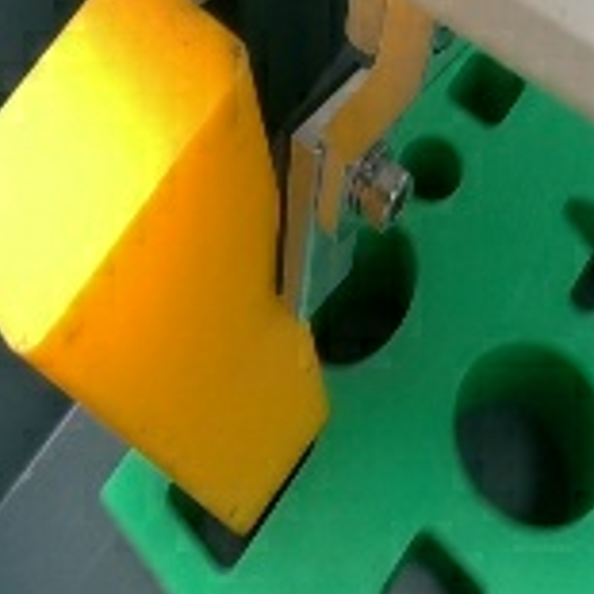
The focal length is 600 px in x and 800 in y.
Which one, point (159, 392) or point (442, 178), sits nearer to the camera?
point (159, 392)

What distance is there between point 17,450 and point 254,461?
153mm

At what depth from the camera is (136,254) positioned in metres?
0.11

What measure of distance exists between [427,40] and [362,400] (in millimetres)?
142

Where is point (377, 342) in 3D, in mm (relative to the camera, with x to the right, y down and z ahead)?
(38, 17, 290)

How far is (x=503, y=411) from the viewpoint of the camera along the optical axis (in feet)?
0.90

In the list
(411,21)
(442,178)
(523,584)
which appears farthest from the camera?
(442,178)

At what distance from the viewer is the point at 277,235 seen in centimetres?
14.7

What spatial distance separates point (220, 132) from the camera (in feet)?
0.37

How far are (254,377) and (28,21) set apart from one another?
0.15 m

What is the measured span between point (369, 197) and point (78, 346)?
6.2 cm

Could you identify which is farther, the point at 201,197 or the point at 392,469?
the point at 392,469

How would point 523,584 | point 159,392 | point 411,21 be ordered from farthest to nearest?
point 523,584 > point 159,392 > point 411,21

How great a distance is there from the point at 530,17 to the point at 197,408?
11.0 centimetres

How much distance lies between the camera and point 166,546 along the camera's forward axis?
8.69 inches

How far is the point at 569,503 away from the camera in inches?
10.01

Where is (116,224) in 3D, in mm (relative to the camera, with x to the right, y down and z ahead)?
(-32, -10, 103)

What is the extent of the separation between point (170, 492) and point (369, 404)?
82mm

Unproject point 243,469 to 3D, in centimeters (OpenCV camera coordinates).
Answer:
(-1.8, 4.4, 19.8)

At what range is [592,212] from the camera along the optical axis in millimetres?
256

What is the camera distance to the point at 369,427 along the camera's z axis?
0.23 meters

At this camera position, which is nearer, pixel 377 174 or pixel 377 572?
pixel 377 174

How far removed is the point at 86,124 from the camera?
0.355ft
